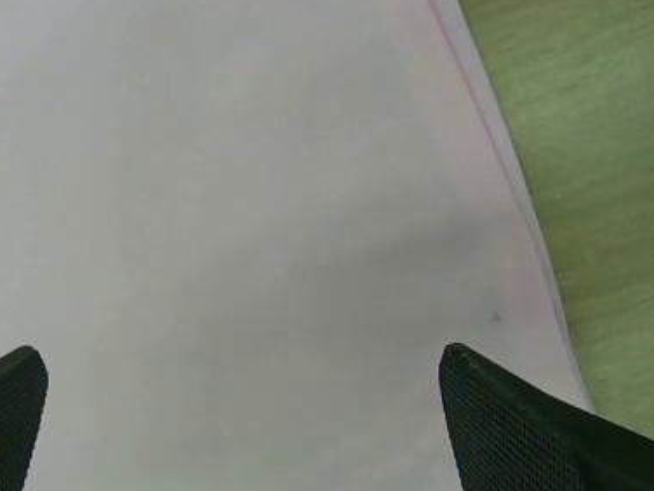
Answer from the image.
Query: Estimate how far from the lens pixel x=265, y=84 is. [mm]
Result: 249 millimeters from the camera.
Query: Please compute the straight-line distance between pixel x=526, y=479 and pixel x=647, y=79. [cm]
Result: Best guess: 16.6 centimeters.
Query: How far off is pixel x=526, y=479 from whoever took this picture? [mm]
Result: 102 millimeters or so.
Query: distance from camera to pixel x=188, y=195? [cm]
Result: The camera is 25.9 centimeters from pixel x=188, y=195.
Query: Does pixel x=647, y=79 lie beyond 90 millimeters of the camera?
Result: Yes.
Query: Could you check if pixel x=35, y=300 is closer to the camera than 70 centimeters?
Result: Yes.
